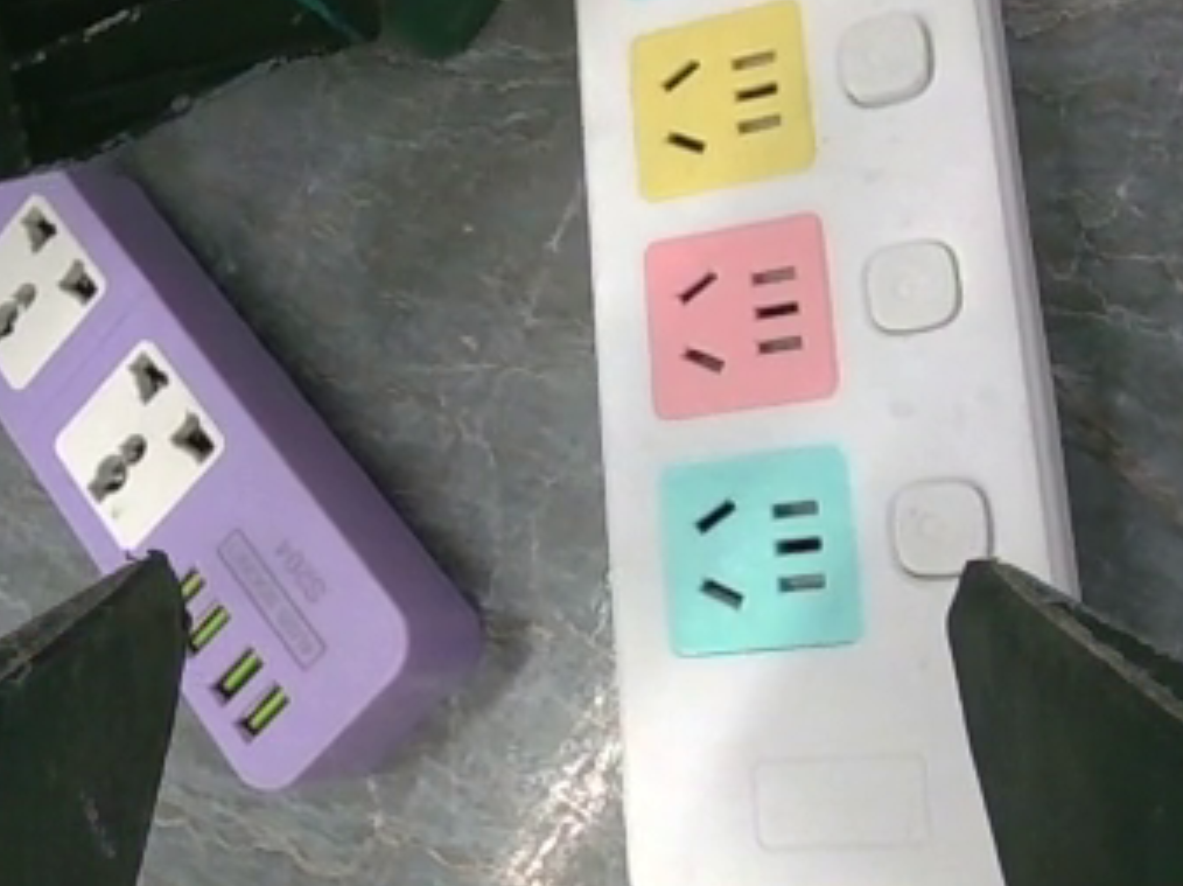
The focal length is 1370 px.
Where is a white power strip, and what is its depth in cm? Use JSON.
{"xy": [827, 421], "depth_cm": 23.4}
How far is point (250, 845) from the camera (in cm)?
30.1
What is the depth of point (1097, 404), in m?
0.25
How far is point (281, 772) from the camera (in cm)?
26.6
